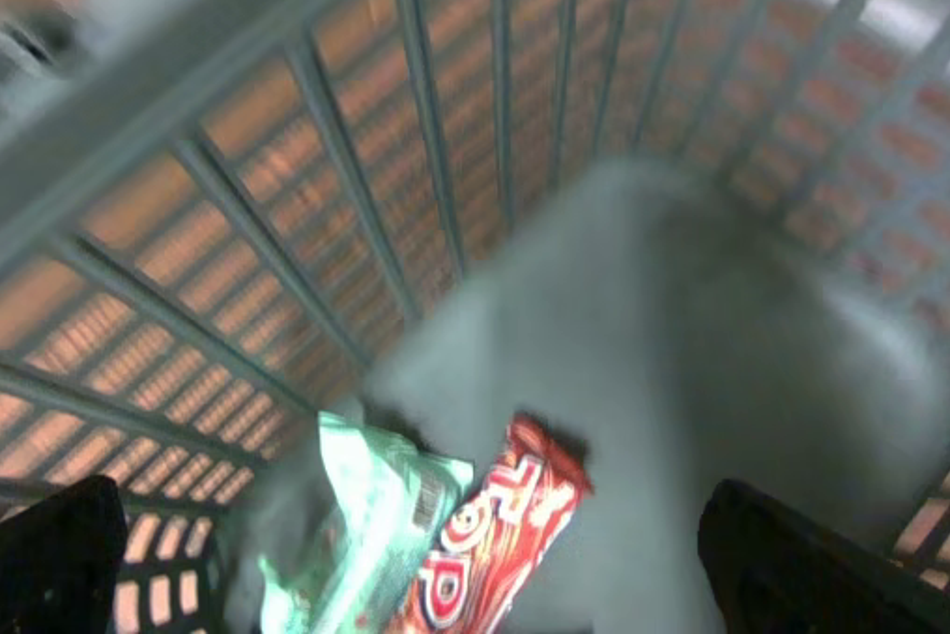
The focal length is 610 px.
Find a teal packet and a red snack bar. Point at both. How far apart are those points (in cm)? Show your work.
Teal packet: at (401, 487), depth ≈ 28.4 cm
Red snack bar: at (505, 524), depth ≈ 28.3 cm
Offset across the image ≈ 5.2 cm
Depth offset = 28.4 − 28.3 = 0.1 cm
Total distance = √(offset across the image² + depth offset²) = √(5.2² + 0.1²) = 5.2 cm
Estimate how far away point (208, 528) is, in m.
0.30
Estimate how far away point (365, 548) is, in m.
0.27
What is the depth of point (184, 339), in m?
0.20
